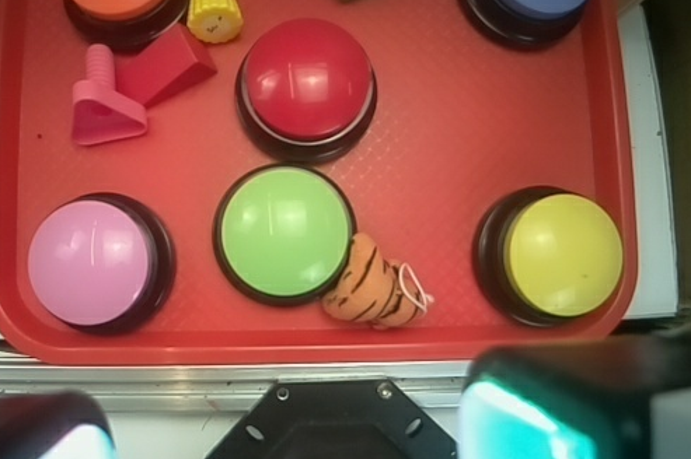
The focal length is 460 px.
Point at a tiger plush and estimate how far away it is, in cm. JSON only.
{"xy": [367, 284], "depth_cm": 25.1}
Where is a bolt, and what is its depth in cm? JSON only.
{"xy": [104, 104], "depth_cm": 25.6}
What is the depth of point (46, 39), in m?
0.291
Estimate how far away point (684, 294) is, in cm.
30.3
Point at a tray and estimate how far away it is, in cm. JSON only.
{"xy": [428, 153], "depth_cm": 29.3}
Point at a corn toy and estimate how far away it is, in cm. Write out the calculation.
Location: (213, 7)
Edges: (189, 7), (238, 7)
Size in the image = 238 − 189 = 49 px
Actual size ≈ 2.9 cm
Depth = focal length × actual size / size in the image = 460 × 2.9 / 49 = 27.2 cm
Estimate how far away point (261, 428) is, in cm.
26.3
